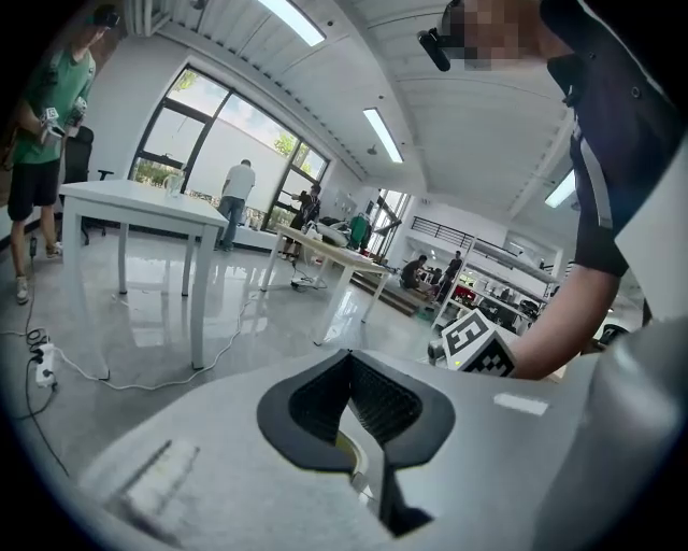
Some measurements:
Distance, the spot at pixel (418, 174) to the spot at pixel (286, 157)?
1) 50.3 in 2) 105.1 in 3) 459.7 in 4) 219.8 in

2)

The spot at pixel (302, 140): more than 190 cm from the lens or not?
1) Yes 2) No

1)

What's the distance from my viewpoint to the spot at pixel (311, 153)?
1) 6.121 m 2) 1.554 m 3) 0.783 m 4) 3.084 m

4)

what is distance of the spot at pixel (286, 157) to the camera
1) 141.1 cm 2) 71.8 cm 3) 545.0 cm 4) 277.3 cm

4)

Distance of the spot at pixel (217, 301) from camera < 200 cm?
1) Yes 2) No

1)

